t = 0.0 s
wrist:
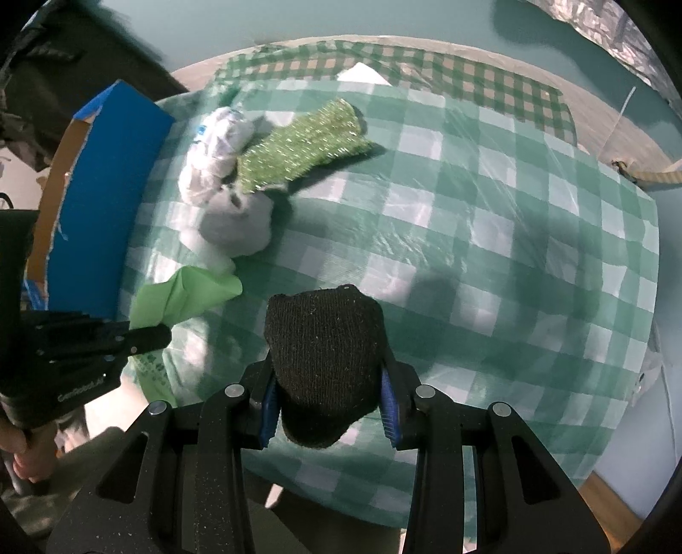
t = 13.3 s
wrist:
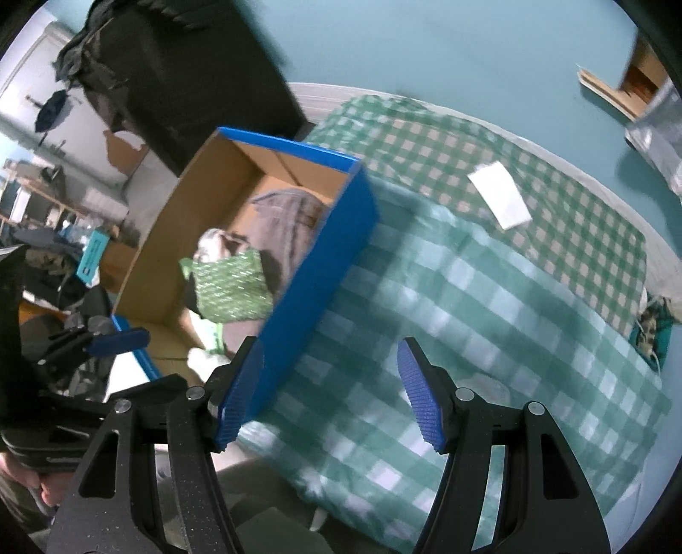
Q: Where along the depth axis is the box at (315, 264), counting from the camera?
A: 225 millimeters
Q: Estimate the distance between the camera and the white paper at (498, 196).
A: 569 millimeters
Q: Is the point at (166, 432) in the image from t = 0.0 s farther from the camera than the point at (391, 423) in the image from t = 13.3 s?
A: no
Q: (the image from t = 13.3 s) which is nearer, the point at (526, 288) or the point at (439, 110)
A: the point at (526, 288)
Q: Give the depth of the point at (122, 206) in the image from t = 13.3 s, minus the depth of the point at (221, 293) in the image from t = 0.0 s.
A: 1548 millimeters
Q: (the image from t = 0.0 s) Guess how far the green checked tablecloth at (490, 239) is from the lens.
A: 168 millimeters
